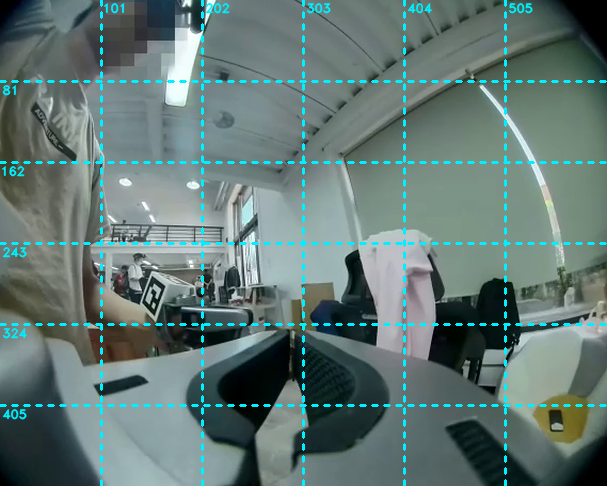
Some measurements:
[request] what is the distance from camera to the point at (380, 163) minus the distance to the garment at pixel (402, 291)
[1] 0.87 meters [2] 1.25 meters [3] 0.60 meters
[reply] 2
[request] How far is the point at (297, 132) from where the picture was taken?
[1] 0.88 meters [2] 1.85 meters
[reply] 2
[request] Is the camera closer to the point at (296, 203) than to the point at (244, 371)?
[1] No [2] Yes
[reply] 1
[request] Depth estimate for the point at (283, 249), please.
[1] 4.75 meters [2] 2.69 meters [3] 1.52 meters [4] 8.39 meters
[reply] 2
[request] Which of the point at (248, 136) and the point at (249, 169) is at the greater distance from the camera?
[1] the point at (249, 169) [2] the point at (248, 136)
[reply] 1
